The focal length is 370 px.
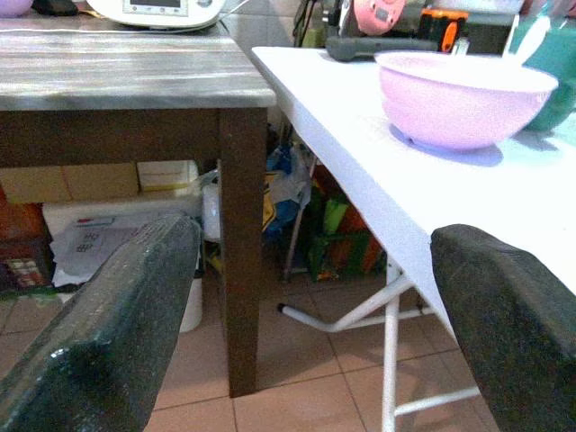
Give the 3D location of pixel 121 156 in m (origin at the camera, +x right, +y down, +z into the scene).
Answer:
(-0.206, -0.066, 0.444)

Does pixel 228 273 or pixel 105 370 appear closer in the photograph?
pixel 105 370

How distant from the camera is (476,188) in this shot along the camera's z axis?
263mm

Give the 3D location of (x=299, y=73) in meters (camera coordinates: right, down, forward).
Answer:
(0.013, -0.204, 0.541)

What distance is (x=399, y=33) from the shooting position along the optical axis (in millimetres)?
724

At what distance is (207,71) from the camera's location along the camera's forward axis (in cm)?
48.2

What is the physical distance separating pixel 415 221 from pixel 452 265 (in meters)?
0.147

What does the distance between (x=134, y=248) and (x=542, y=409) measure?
0.263 ft

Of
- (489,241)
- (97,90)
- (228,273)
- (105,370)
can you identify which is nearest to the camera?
(105,370)

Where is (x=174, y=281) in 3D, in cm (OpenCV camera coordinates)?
(-2.6, 1.6, 8.2)

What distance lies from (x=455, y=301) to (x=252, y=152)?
0.412 meters

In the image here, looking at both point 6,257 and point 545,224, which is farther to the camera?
point 6,257

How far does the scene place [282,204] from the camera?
837mm

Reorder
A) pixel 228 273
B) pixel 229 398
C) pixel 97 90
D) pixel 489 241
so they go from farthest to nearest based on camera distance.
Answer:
pixel 229 398, pixel 228 273, pixel 97 90, pixel 489 241

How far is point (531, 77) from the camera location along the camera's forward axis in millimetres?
316

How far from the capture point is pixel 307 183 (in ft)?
2.829

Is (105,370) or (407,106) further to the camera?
(407,106)

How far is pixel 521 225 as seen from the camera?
224mm

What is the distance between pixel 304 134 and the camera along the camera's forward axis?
423mm

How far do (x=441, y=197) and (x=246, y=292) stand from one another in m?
0.447

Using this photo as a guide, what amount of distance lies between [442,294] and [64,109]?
40.5 centimetres

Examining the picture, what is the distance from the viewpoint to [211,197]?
0.928m

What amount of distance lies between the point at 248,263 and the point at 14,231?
0.730 meters
